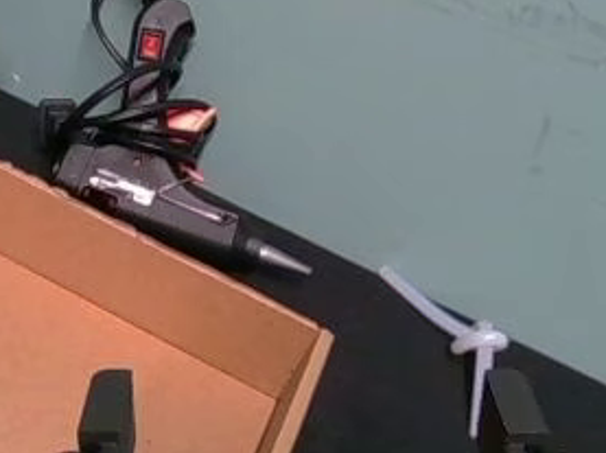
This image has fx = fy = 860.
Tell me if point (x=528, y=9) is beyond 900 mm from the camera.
no
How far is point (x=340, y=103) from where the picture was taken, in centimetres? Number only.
40.5
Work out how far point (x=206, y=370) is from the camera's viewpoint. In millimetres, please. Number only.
345
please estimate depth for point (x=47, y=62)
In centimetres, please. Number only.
44.3
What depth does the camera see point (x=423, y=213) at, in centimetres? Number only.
41.9
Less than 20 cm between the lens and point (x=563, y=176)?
no
